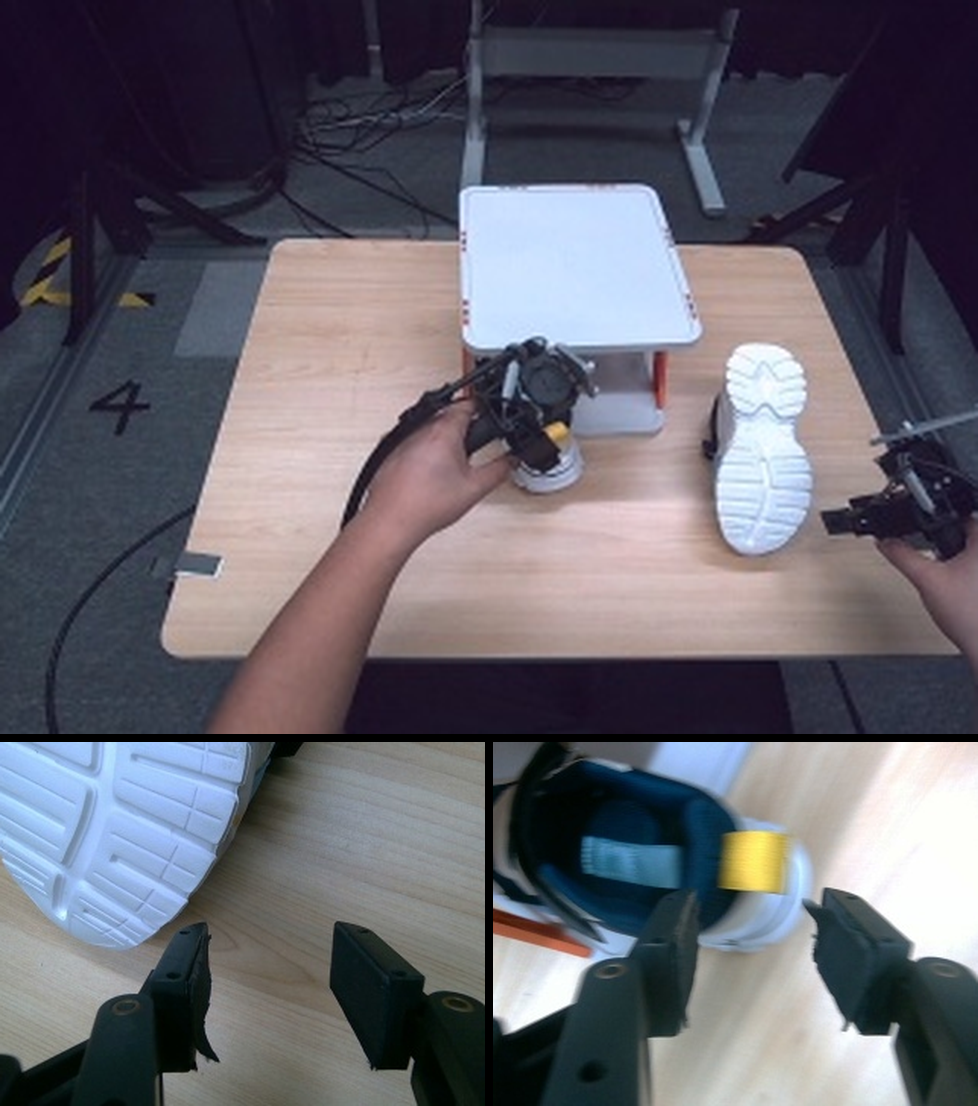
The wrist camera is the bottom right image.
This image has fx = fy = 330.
A string stretched from the spot at (x=782, y=1062) to the tabbed shoe located at (x=636, y=862) would measure 15 centimetres.
A string stretched from the spot at (x=672, y=1091) to the spot at (x=955, y=829) would measure 25 centimetres.
A string stretched from the spot at (x=790, y=1031) to the spot at (x=961, y=786) would measure 19 centimetres.
